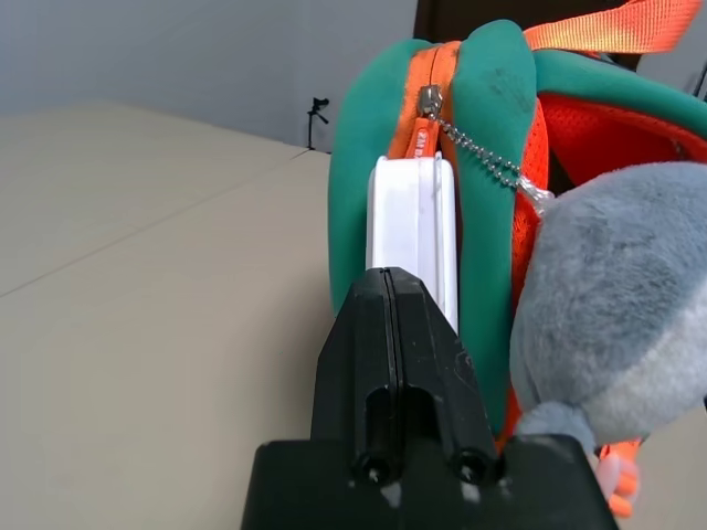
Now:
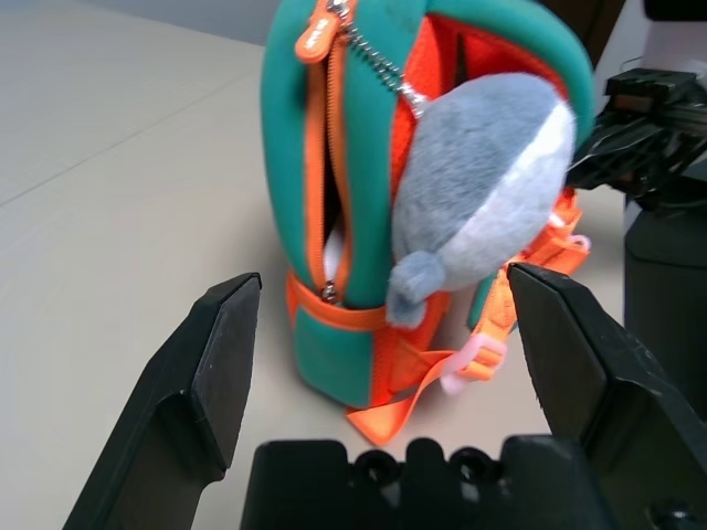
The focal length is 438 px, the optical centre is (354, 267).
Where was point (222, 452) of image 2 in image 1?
on the gripper
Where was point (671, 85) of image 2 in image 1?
out of view
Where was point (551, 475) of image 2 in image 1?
on the gripper
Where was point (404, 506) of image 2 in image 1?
on the gripper
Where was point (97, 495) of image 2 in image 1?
on the gripper
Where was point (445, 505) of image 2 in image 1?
on the gripper
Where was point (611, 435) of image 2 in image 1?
on the gripper
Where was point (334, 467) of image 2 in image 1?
on the gripper
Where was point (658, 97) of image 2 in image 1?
out of view
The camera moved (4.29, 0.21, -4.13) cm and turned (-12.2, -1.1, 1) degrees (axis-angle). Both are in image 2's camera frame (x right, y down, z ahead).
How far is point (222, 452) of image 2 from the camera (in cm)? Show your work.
Match in image 1: it moves with the camera, so can't triangulate
Depth ≈ 8.9 cm
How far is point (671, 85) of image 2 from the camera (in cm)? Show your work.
Match in image 1: out of view, so can't triangulate
Depth ≈ 24.2 cm
